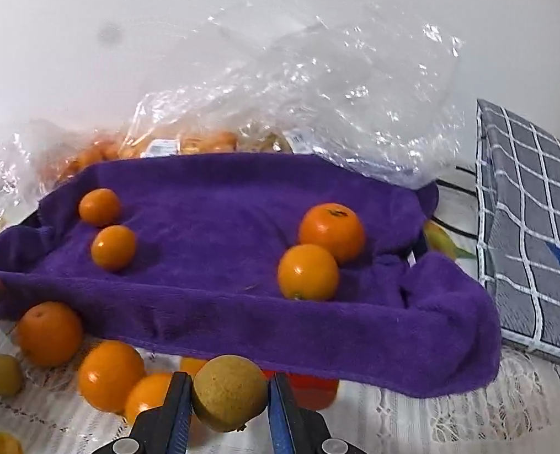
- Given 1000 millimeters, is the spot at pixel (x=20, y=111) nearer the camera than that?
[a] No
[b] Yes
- [b]
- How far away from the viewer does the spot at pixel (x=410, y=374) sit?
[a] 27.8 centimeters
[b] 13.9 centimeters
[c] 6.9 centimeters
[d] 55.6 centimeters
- [b]
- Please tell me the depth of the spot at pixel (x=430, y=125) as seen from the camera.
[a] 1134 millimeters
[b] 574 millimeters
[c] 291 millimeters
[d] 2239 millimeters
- [c]
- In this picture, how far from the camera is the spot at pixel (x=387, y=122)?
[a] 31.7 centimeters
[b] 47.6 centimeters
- [a]
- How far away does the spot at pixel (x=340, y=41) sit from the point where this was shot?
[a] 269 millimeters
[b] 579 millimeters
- [a]
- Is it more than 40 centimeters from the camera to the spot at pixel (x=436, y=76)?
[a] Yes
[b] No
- [b]
